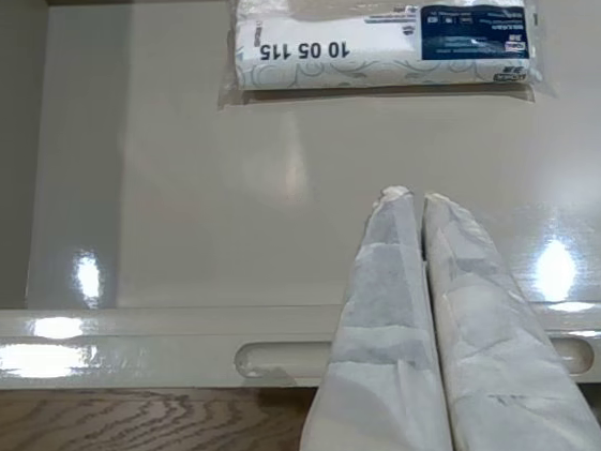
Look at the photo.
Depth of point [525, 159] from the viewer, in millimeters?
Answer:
about 471 millimeters
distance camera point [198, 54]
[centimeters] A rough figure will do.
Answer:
about 51 centimeters
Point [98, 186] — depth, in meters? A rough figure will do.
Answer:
about 0.50 meters
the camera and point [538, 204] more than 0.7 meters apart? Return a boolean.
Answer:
false
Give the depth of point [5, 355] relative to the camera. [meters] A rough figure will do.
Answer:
about 0.25 meters
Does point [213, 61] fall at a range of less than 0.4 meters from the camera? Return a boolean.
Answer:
false
